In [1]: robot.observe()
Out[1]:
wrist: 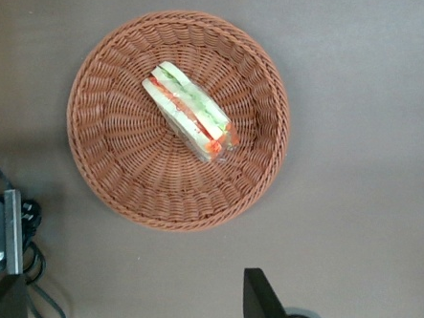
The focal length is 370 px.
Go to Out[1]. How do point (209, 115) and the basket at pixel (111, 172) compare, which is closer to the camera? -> Point (209, 115)
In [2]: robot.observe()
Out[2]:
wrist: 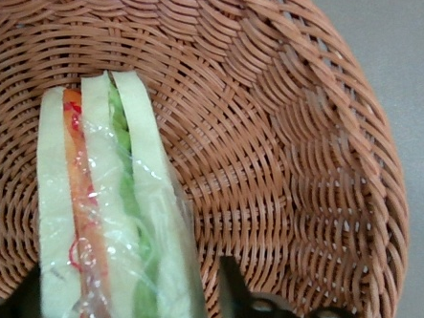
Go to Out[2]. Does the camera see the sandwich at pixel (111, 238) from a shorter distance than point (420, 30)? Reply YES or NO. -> YES
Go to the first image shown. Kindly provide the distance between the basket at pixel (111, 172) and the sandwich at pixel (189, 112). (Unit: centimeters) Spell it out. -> Seventeen centimetres
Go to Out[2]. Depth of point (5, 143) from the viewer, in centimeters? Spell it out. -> Nineteen centimetres
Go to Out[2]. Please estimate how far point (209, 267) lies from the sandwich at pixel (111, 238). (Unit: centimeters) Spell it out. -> Ten centimetres
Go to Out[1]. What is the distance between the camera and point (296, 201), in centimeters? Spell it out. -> Fifty-seven centimetres
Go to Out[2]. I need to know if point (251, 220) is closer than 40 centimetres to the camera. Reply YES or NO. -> YES
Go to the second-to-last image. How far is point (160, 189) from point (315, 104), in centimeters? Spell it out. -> Twenty-six centimetres
